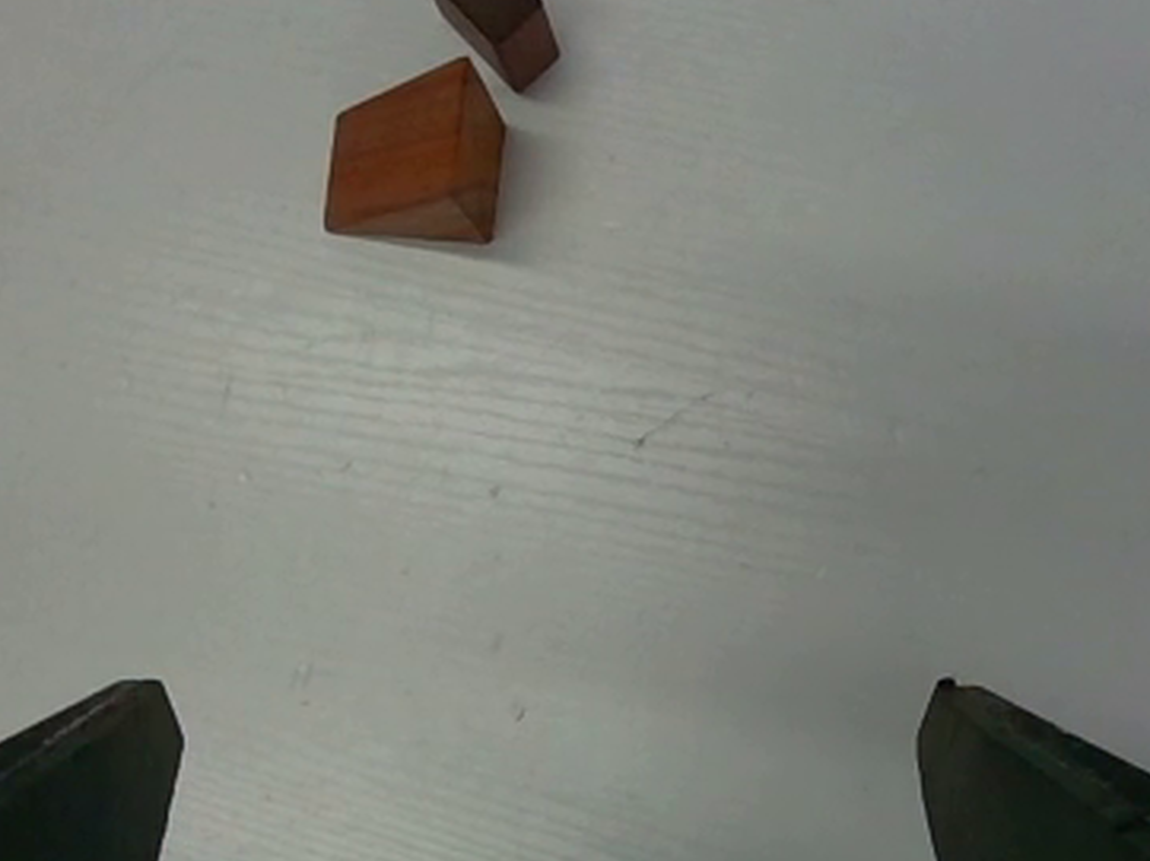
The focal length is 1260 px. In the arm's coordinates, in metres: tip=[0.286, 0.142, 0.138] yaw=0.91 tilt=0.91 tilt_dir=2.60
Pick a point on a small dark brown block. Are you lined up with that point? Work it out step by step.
Small dark brown block: pixel (490, 1)
Where the gripper would land if it went straight down: (637, 654)
Error right in the picture ≈ -0.028 m
Error up in the picture ≈ 0.140 m
Picture right, in the arm's axes = (cos(yaw), sin(yaw)) = (cos(0.91), sin(0.91)) = (0.614, 0.790)
Picture up, in the arm's axes = (-sin(yaw), cos(yaw)) = (-0.790, 0.614)
Move = error right × picture right + error up × picture up = -0.028 × (0.614, 0.790) + 0.140 × (-0.790, 0.614) = (-0.128, 0.064) m
Target = tip + move = (0.286, 0.142) + (-0.128, 0.064) = (0.158, 0.206) m
Length of the move = √((-0.128)² + 0.064²) = 0.143 m
Lined up (within 0.02 m)? 0.143 ≥ 0.02, so no
